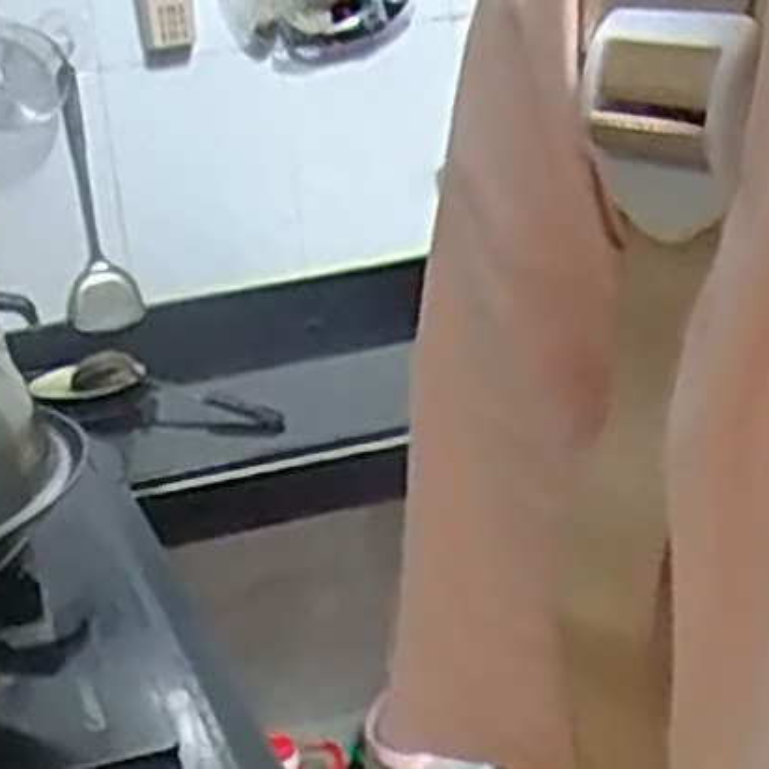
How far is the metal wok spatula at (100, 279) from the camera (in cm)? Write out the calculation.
Opposite edges: (59, 72), (133, 326)
Physical size ≈ 32.8 cm
Apparent size = sqrt((133 - 59)^2 + (326 - 72)^2) = 265 px
Focal length ≈ 1350 px
Depth = focal length * physical size / apparent size = 1350 * 32.8 / 265 = 167.1 cm
